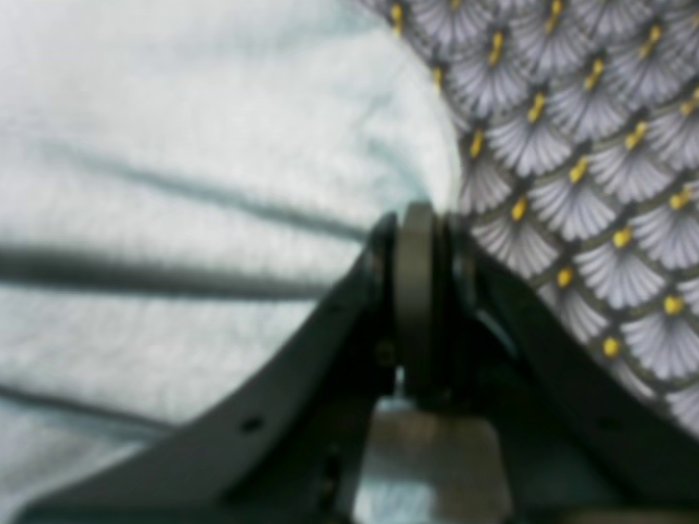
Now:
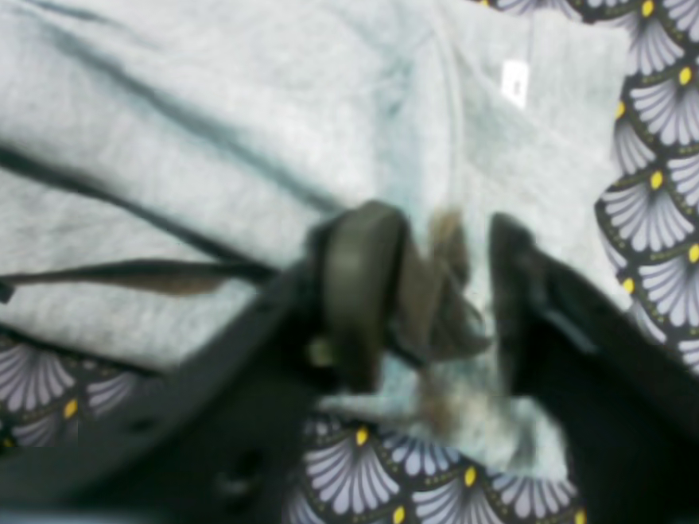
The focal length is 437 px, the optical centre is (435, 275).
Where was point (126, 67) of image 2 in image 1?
out of view
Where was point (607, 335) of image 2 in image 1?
on the gripper
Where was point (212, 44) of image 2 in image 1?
out of view
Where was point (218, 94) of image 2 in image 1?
out of view
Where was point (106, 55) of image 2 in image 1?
out of view
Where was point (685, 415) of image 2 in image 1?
on the gripper
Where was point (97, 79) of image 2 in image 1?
out of view
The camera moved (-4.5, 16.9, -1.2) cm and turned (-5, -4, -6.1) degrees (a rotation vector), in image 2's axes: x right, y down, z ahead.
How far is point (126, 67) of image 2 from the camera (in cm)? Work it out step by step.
In image 1: out of view, so can't triangulate
Estimated depth: about 12.8 cm
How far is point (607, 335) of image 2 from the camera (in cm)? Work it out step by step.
In image 1: it moves with the camera, so can't triangulate
Estimated depth: about 7.2 cm
